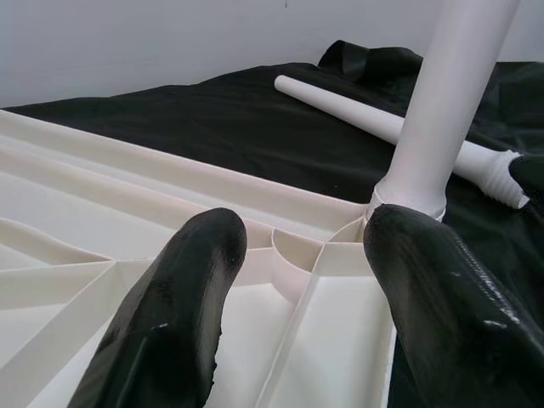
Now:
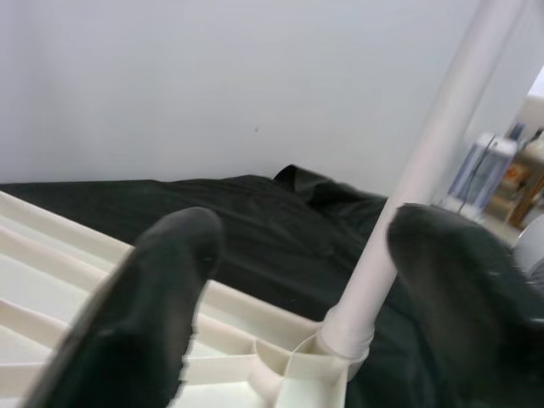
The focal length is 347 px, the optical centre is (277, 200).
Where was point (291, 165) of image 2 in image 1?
[338, 41]
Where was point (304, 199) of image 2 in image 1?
[353, 79]
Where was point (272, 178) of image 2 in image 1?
[316, 62]
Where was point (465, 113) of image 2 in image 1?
out of view
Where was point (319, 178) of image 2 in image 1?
[372, 52]
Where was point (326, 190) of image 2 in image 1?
[383, 65]
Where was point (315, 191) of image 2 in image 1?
[367, 65]
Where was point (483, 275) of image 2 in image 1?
on the gripper
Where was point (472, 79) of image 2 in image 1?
out of view
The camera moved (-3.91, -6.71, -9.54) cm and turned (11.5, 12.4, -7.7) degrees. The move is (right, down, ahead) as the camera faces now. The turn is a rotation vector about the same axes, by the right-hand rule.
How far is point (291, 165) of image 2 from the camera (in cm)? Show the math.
Match in image 1: (338, 41)
Lens distortion: small
Without the rotation = (338, 41) rotated by (-11.5, -12.4, 7.7) degrees = (275, 125)
Shift in y = 125 - 165 = -40 px
Pixels from centre = 125 - 200 = -75 px
Depth = (focal length × move down - pixels from centre × move ahead) / shift = (347 × (-6.71) - (-75) × (-9.54)) / (-40) = (-2328.37 - 715.5) / (-40) = -3043.87 / (-40) = 76.1 cm
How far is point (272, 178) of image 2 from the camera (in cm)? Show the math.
Match in image 1: (316, 62)
Lens distortion: small
Without the rotation = (316, 62) rotated by (-11.5, -12.4, 7.7) degrees = (253, 139)
Shift in y = 139 - 178 = -39 px
Pixels from centre = 139 - 200 = -61 px
Depth = (focal length × move down - pixels from centre × move ahead) / shift = (347 × (-6.71) - (-61) × (-9.54)) / (-39) = (-2328.37 - 581.94) / (-39) = -2910.31 / (-39) = 74.6 cm
